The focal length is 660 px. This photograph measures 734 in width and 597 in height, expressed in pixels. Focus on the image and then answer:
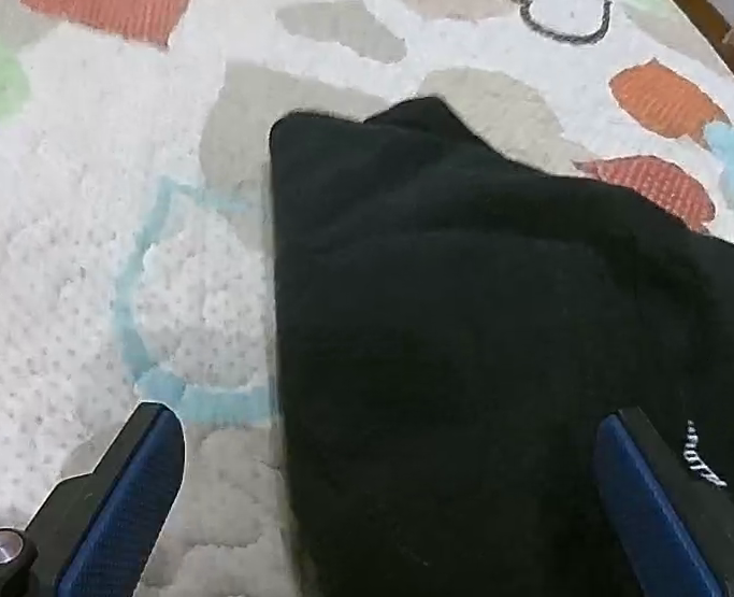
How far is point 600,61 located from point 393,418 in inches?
13.64

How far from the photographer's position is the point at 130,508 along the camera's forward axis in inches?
3.64

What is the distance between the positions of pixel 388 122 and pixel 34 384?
154mm

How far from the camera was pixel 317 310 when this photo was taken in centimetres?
18.1

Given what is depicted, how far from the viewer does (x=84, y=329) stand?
181 mm

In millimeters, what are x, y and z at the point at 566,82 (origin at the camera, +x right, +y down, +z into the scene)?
(122, -131, 375)

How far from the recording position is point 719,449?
189 millimetres

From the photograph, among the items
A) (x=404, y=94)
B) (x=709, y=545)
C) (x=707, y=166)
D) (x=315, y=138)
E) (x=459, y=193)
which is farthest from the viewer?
(x=707, y=166)

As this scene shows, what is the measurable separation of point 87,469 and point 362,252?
0.318 feet

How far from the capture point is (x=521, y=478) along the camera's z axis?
0.513 ft

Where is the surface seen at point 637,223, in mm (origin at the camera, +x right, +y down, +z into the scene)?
(91, -25, 209)

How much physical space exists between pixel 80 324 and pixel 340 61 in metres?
0.19

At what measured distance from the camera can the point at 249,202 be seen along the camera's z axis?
233mm

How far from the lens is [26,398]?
0.16 meters

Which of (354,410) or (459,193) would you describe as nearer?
(354,410)

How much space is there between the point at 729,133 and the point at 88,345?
0.43 meters

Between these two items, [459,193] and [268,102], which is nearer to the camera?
[459,193]

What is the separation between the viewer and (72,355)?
0.17m

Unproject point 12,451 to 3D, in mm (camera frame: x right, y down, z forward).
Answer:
(-92, 41, 151)

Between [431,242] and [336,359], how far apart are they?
0.146 ft

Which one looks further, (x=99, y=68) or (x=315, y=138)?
(x=99, y=68)

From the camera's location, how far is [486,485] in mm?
155

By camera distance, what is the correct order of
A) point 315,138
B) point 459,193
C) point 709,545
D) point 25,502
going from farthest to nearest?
point 315,138, point 459,193, point 25,502, point 709,545
